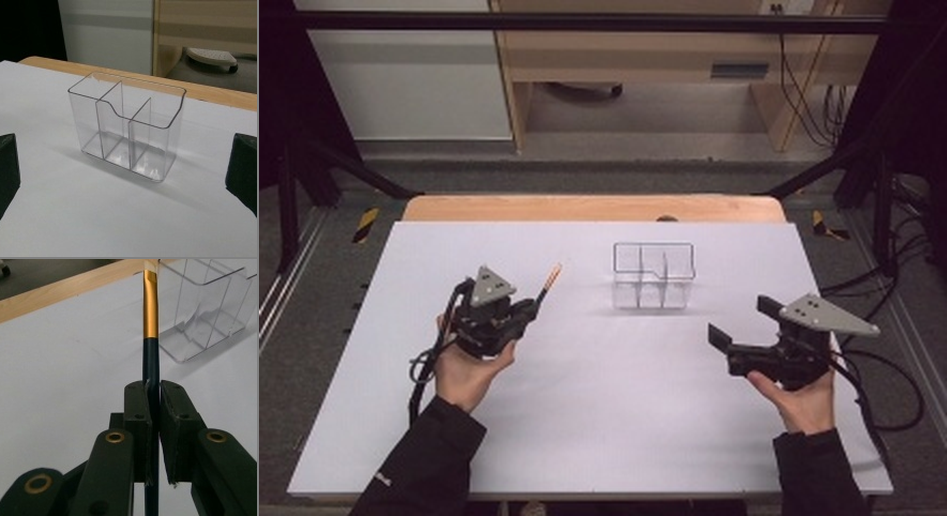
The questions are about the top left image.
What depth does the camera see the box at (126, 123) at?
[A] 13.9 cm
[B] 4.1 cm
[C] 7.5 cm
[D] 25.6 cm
D

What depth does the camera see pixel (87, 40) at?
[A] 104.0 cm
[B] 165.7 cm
B

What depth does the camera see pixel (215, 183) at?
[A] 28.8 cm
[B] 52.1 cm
A

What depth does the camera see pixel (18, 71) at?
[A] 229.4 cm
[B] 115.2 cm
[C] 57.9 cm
C

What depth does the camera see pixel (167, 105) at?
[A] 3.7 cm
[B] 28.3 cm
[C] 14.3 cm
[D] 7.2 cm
B

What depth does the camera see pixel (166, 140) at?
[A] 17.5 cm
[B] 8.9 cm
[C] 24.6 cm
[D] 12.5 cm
C

